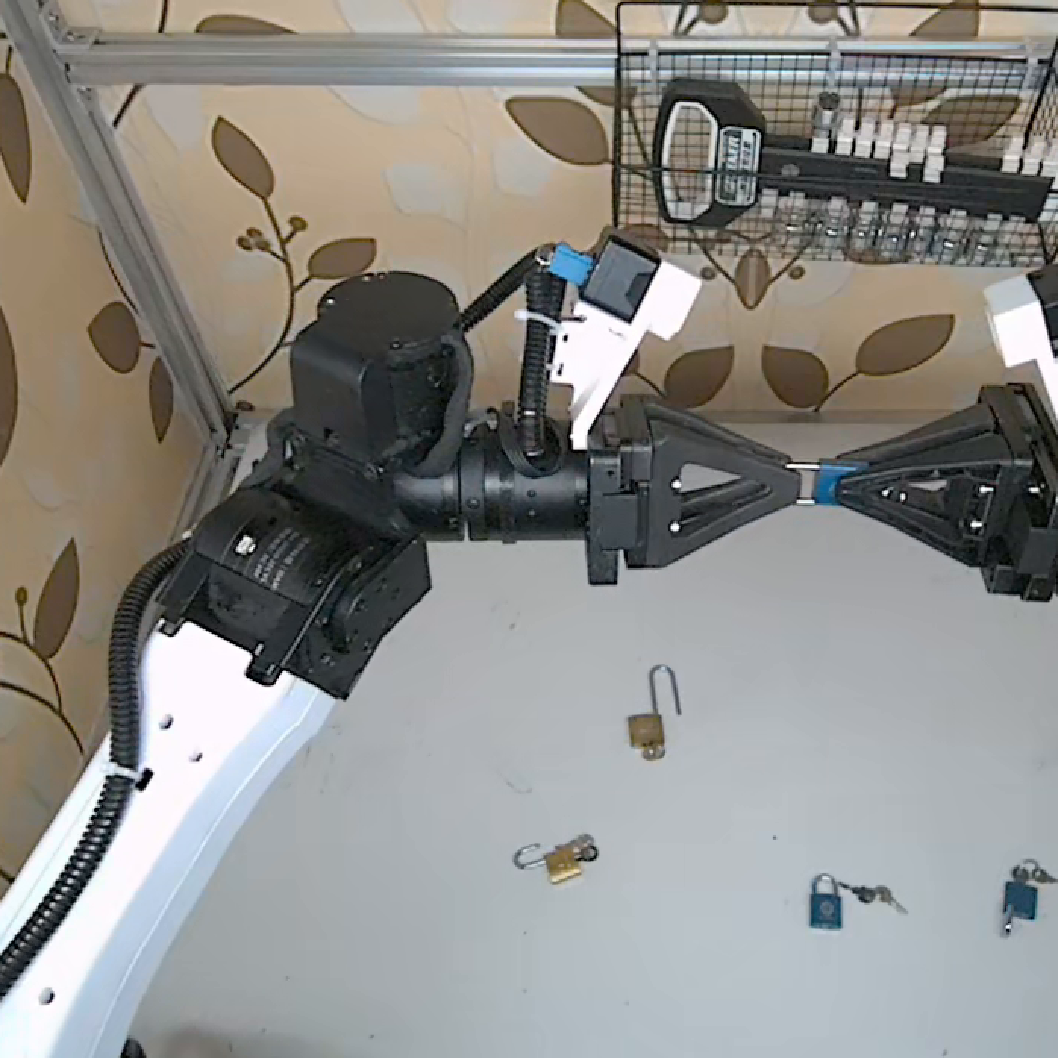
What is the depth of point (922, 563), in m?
0.544
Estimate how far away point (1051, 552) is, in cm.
50.5
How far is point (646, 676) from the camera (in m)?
1.021
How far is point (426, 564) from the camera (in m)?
0.478
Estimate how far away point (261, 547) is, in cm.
44.0
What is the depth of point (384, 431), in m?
0.452
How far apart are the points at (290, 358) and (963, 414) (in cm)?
30.8
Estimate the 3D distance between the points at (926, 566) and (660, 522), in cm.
13.6
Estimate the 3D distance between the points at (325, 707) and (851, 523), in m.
0.255
